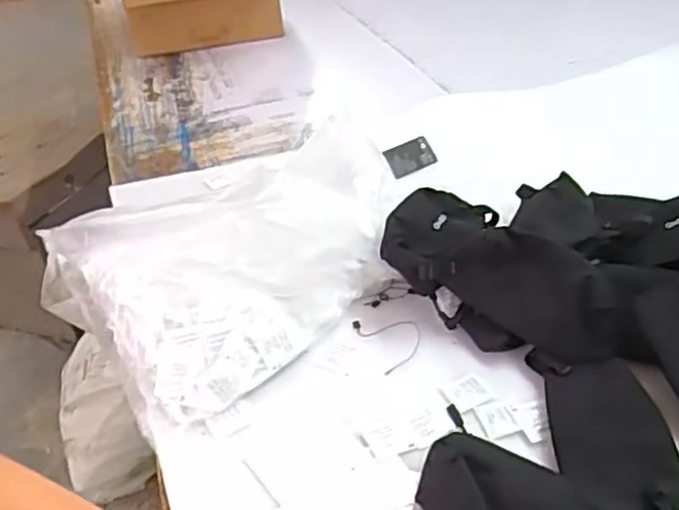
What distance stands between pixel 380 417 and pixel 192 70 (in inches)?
40.76

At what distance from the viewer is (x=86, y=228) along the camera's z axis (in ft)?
2.848

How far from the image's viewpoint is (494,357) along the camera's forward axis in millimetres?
718

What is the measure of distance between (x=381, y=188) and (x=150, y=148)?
462mm

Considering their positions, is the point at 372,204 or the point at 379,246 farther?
the point at 372,204

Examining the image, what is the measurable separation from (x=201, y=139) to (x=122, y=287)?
500mm

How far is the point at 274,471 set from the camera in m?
0.628

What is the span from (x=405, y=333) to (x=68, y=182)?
4.497ft

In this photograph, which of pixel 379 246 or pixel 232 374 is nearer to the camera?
pixel 232 374

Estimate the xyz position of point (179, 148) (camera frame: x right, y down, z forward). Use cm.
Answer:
(-27.2, -18.1, 118.7)

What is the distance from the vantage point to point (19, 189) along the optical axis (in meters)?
1.709

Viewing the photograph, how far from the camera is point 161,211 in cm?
79.3

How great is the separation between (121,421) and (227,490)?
861 millimetres

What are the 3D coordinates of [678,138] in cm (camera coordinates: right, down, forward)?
(68.0, -23.4, 135.1)

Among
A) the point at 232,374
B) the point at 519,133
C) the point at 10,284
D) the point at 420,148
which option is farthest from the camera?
the point at 10,284

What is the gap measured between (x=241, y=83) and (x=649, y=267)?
948mm

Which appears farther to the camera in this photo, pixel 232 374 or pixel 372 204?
pixel 372 204

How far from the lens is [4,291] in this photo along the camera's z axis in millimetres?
1891

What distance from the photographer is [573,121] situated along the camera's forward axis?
1.305 m

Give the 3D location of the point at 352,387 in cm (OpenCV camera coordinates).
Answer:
(1.4, 13.4, 70.5)

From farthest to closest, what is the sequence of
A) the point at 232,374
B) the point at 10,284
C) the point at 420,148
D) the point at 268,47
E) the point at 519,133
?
1. the point at 10,284
2. the point at 268,47
3. the point at 519,133
4. the point at 420,148
5. the point at 232,374

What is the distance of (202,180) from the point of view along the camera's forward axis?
1.055 metres

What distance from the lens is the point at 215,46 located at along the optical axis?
5.312 feet
